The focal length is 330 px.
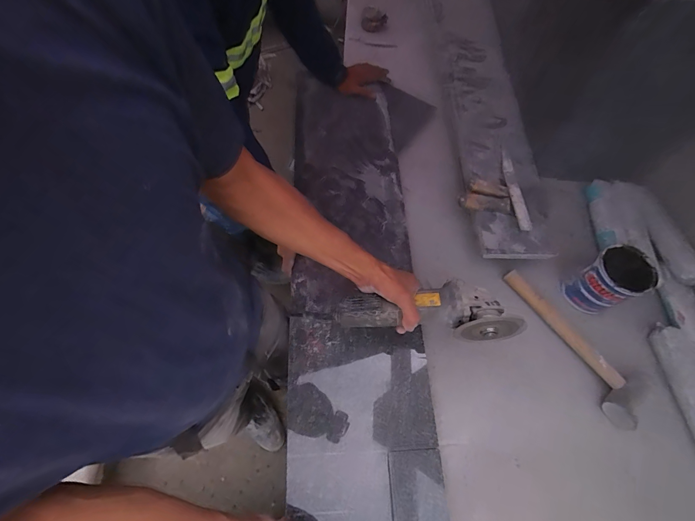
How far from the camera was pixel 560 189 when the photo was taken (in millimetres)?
800

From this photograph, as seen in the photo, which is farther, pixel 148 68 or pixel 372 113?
pixel 372 113

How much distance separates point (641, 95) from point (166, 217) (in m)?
0.986

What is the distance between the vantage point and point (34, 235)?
15.8cm

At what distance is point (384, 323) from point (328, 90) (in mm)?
743

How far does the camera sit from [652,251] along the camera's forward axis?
73.0cm

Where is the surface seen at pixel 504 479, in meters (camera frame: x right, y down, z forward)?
(0.272, 0.379, 0.578)

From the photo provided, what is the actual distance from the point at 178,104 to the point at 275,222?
236 millimetres

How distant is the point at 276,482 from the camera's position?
124.1 cm

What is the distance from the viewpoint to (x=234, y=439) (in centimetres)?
129.2

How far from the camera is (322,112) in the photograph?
93.7 cm

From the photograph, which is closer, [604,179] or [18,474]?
[18,474]

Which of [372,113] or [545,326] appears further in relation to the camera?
[372,113]

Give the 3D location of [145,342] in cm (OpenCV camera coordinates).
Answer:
(-15.3, 6.2, 25.3)

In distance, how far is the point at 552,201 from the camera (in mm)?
752

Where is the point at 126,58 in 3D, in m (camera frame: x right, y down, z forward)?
(-0.125, -0.115, 0.190)

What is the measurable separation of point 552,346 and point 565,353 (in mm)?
25

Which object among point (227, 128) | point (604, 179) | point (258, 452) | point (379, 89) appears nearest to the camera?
point (227, 128)

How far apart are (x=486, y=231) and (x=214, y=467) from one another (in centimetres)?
125.1

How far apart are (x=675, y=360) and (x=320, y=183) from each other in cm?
81.9

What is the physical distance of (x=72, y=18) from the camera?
0.163 m

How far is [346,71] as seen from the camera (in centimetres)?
97.5

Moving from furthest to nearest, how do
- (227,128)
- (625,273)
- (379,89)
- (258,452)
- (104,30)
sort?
(258,452), (379,89), (625,273), (227,128), (104,30)
